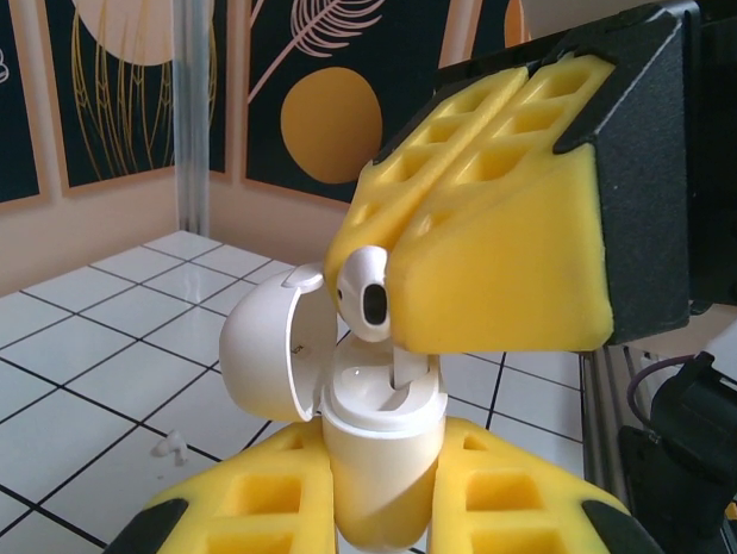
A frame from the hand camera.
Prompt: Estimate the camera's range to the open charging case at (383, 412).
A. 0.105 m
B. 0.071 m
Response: B.

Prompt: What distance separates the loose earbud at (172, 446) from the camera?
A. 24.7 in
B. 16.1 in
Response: B.

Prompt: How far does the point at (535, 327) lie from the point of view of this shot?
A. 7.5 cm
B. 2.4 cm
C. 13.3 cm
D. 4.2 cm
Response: A.

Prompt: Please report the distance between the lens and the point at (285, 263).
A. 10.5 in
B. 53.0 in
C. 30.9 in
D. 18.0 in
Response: C.

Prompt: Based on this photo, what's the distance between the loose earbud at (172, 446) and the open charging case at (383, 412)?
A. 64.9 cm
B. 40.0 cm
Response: B.

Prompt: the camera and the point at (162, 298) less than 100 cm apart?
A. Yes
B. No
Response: A.

